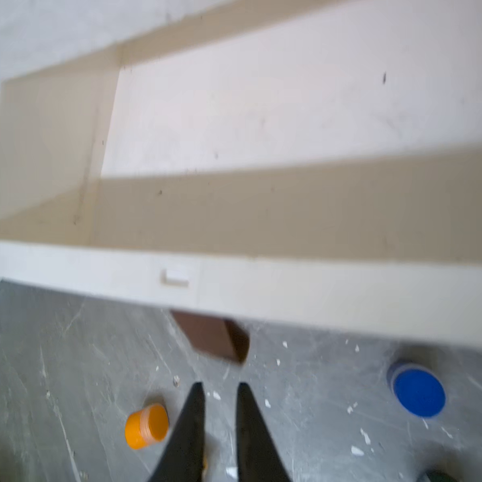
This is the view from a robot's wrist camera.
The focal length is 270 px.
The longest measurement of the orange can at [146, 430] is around 1.8 in.
